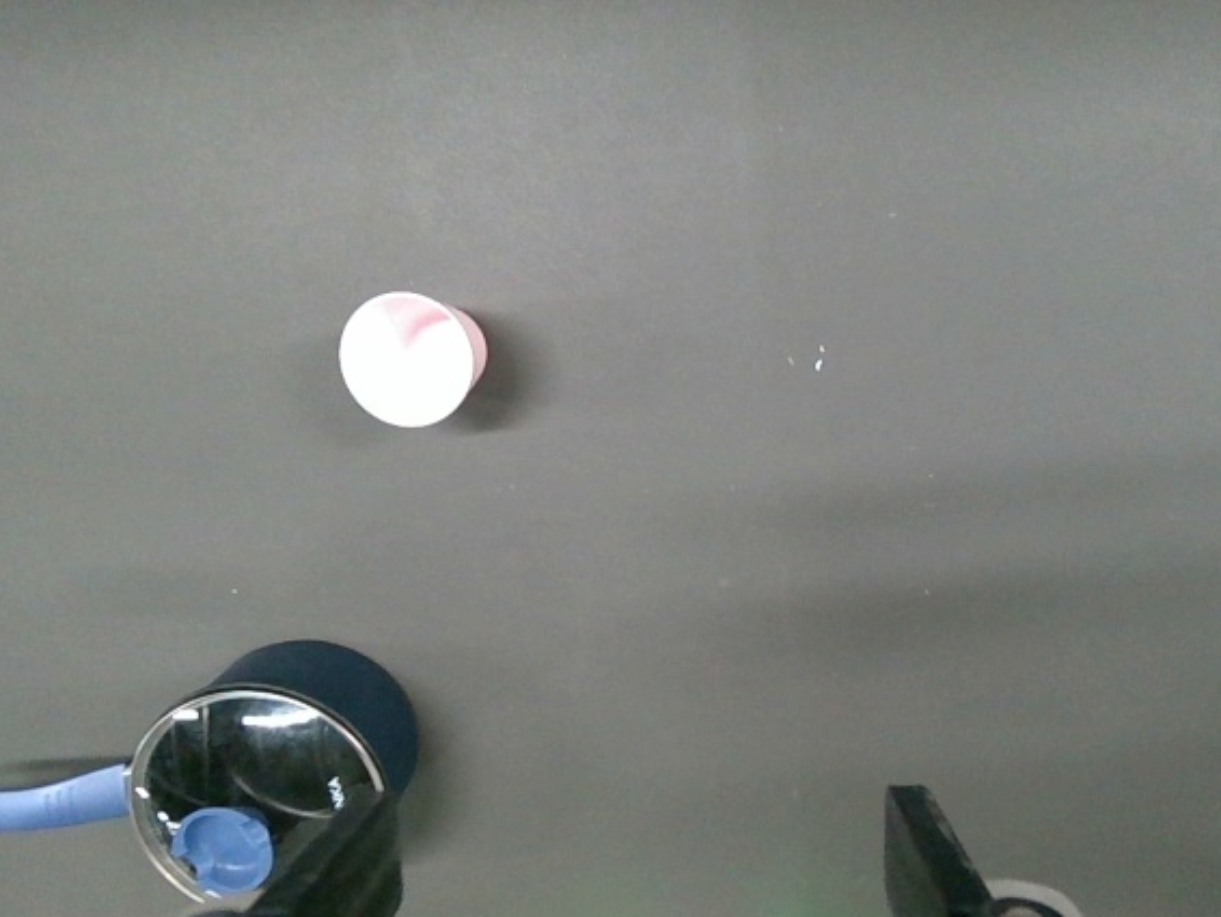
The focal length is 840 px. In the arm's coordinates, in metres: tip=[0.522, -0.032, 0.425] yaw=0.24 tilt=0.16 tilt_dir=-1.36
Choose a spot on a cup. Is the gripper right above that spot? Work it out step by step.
Cup: at (410, 354)
Going straight down, the gripper lands at: (684, 464)
Error right in the image ≈ -0.160 m
Error up in the image ≈ 0.080 m
Image right, in the arm's axes = (cos(yaw), sin(yaw)) = (cos(0.24), sin(0.24)) = (0.971, 0.238)
Image up, in the arm's axes = (-sin(yaw), cos(yaw)) = (-0.238, 0.971)
Move = error right * image right + error up * image up = -0.160 * (0.971, 0.238) + 0.080 * (-0.238, 0.971) = (-0.174, 0.040) m
New position = tip + move = (0.522, -0.032) + (-0.174, 0.040) = (0.348, 0.008) m
Distance to move = sqrt((-0.174)^2 + 0.040^2) = 0.179 m
Lined up (within 0.02 m)? 0.179 >= 0.02, so no
